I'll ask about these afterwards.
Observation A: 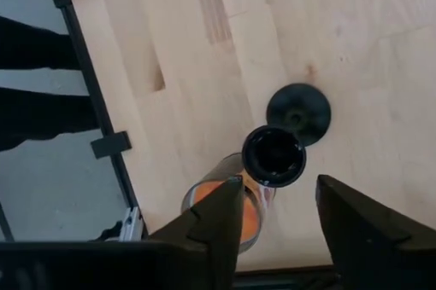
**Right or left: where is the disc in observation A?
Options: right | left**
right

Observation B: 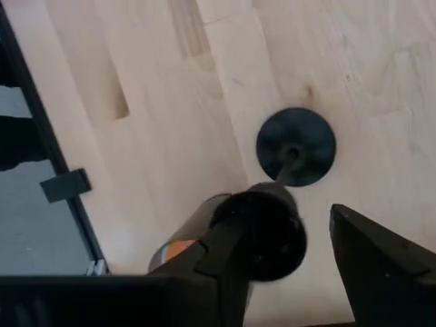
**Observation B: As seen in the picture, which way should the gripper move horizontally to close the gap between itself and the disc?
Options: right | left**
right

